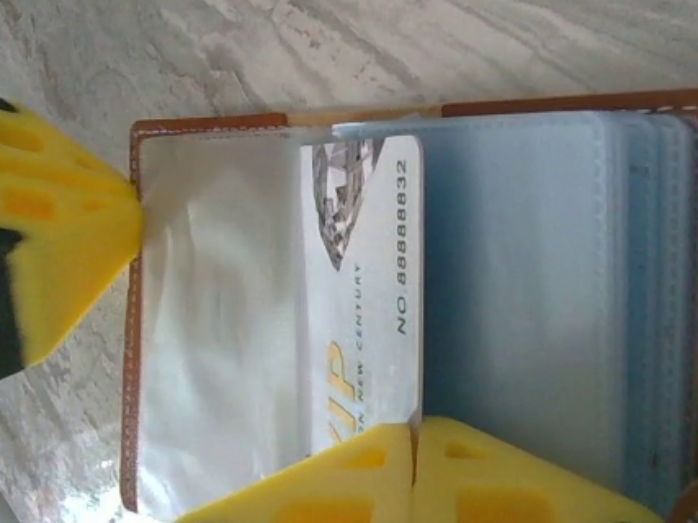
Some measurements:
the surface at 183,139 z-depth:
6 inches.
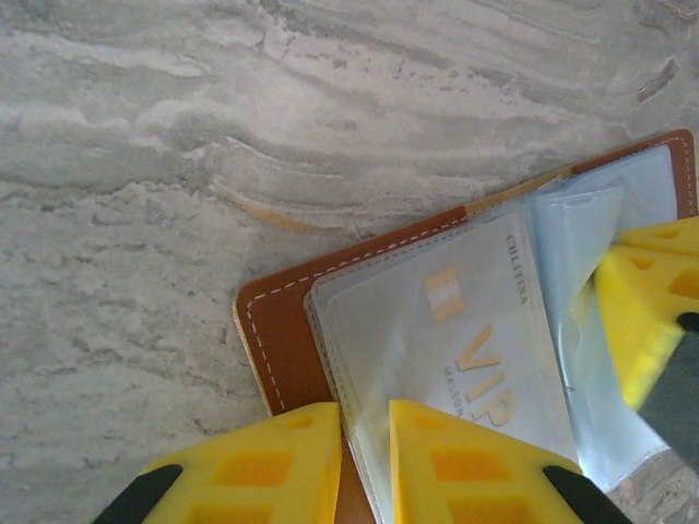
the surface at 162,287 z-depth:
3 inches.
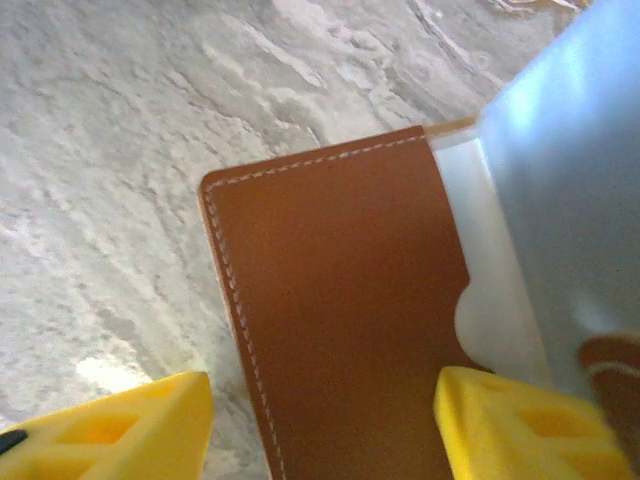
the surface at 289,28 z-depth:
4 inches.
